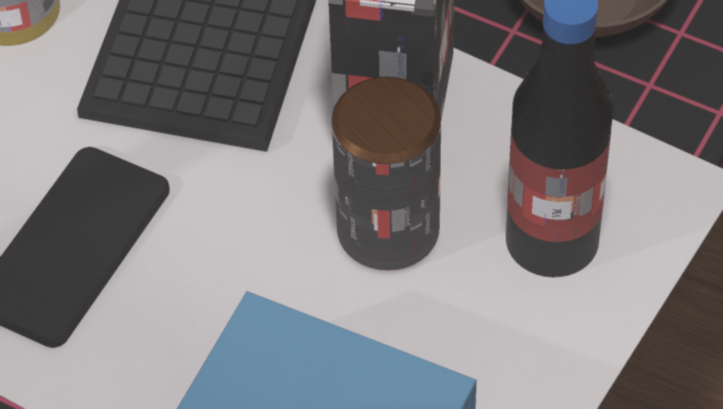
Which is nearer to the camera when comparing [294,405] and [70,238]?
[294,405]

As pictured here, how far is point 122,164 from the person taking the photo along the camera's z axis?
1.558 meters

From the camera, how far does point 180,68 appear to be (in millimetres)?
1592

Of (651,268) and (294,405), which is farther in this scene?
(651,268)

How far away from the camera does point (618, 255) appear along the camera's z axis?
59.77 inches

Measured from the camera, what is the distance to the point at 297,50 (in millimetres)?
1610

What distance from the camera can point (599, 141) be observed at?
140.7cm

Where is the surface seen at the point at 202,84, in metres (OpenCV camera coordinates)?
(-0.105, -0.079, 1.583)

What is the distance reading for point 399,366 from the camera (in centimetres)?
139.3

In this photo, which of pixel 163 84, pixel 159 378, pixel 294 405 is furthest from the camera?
pixel 163 84

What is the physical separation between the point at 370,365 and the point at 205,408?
3.91 inches

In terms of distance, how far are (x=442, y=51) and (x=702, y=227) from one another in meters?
0.201

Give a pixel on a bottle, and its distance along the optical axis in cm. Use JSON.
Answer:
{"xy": [559, 147], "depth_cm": 139.8}

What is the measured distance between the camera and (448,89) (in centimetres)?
159.9

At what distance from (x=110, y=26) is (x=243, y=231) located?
0.187 meters

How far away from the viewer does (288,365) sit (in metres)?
1.395

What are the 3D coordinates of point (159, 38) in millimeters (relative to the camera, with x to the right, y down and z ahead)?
(-136, -112, 1608)

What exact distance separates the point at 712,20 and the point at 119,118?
40.9cm
